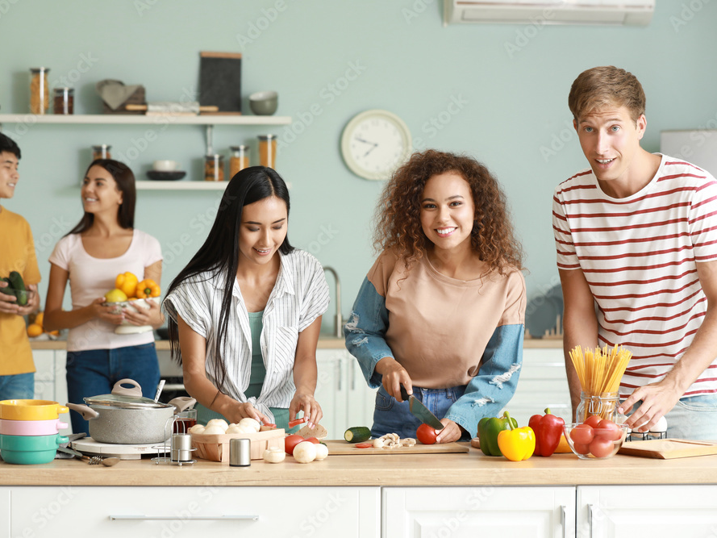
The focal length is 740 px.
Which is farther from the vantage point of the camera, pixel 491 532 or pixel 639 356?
pixel 639 356

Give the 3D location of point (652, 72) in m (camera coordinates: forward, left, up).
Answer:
(4.16, -1.66, 1.11)

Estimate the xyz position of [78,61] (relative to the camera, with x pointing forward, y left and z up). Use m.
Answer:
(4.04, 1.52, 1.13)

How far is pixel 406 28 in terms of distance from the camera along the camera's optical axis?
13.6 feet

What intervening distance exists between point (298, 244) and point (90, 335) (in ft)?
5.34

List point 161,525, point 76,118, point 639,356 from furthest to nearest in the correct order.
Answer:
point 76,118 > point 639,356 > point 161,525

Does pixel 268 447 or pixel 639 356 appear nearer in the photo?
pixel 268 447

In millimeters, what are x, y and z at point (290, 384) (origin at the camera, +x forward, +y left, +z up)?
(1865, 171, -290)

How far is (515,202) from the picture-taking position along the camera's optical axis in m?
4.21

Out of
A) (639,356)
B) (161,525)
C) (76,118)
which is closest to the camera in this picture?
(161,525)

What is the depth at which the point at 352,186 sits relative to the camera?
13.7 feet

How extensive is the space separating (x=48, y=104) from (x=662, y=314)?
3.43m

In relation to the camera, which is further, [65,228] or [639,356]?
[65,228]

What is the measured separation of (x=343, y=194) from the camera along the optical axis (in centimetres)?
417

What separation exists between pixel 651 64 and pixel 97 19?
309 centimetres

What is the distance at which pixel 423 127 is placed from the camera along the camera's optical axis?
164 inches

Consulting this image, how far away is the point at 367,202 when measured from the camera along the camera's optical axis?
13.7ft

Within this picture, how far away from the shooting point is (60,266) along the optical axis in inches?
110

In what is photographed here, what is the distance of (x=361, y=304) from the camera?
1891mm

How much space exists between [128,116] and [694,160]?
2.92 meters

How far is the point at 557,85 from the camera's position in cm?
417

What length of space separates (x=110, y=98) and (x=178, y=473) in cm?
302

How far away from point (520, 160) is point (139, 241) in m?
2.26
